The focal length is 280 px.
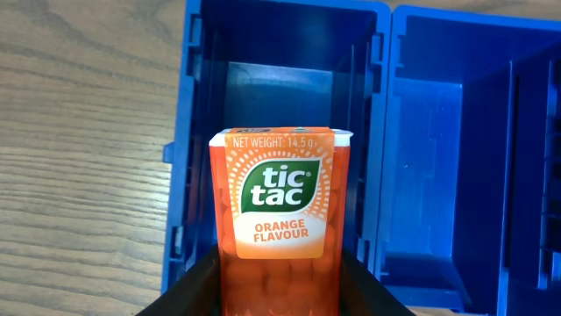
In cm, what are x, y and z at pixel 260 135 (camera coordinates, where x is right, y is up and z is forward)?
(-0.4, 0.7, 8.0)

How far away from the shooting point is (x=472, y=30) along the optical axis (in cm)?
15.5

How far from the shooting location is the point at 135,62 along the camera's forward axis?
0.712ft

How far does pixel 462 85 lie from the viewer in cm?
22.5

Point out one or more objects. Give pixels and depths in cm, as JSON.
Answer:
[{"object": "orange mint box", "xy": [280, 206], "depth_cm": 8.4}]

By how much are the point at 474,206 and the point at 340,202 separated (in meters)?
0.169

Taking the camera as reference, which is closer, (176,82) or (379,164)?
(379,164)

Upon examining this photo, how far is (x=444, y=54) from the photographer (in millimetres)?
183

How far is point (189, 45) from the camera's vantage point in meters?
0.132

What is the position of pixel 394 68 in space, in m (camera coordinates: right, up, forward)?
(0.060, 0.046, 0.142)

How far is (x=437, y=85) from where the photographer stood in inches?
8.84

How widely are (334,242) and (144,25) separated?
21.9 centimetres

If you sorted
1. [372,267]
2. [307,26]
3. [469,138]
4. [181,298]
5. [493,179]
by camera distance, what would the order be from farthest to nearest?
[469,138] > [493,179] > [307,26] > [372,267] > [181,298]

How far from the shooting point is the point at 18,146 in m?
0.210

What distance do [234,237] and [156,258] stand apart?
160mm

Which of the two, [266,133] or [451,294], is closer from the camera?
[266,133]

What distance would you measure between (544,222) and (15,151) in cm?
34.9

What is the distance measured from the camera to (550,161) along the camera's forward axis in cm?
15.5
